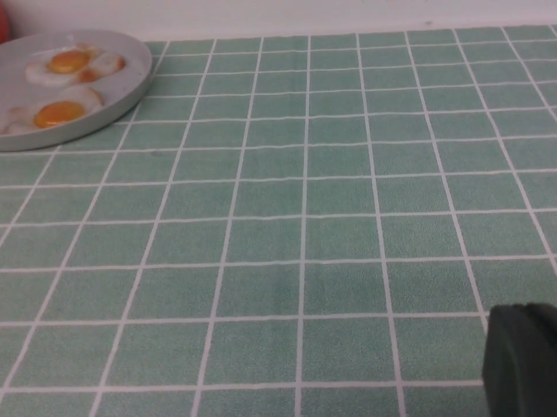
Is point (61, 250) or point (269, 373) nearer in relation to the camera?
point (269, 373)

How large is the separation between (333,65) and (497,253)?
10.19 inches

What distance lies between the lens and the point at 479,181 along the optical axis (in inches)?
13.75

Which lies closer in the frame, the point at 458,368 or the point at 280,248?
the point at 458,368

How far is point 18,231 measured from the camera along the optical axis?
35.5 centimetres

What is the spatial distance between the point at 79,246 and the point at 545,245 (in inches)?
11.17

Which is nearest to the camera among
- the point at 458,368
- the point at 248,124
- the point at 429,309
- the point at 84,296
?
the point at 458,368

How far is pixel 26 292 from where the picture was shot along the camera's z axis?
12.38 inches

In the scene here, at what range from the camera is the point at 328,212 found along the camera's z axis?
340 mm

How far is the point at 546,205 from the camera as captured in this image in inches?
12.82

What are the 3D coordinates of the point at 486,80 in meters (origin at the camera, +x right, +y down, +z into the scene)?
(0.180, -0.111, 0.448)

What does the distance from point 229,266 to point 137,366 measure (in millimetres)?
76

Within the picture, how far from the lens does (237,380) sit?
257 mm

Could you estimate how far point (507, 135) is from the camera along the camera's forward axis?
0.385 meters

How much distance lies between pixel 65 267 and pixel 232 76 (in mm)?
244

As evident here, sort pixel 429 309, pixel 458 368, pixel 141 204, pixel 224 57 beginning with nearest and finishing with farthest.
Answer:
pixel 458 368 < pixel 429 309 < pixel 141 204 < pixel 224 57

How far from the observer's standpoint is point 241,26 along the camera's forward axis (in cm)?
54.8

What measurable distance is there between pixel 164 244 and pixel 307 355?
12.2cm

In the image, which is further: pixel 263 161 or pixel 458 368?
pixel 263 161

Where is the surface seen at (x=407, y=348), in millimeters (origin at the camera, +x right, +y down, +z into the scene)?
(65, 71, 260)

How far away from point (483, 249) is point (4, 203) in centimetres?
31.9

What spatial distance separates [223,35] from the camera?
0.554 metres

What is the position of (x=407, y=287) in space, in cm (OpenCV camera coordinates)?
(7.2, 4.4, 28.8)
